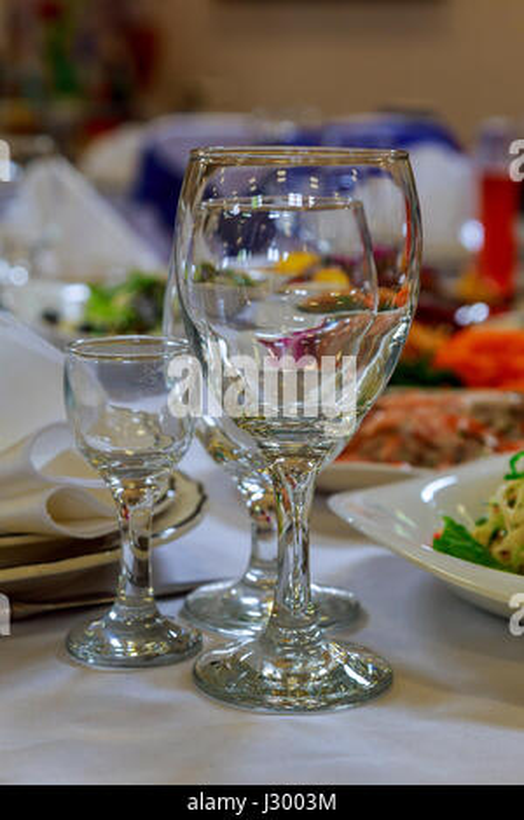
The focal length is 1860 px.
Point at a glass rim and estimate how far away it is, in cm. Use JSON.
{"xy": [296, 156], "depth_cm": 57.3}
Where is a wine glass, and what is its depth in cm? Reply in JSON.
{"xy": [294, 363], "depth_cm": 56.4}
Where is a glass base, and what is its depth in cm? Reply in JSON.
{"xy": [292, 676], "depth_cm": 59.5}
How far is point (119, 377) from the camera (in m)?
0.603
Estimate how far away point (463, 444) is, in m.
0.852
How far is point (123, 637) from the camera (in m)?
0.625
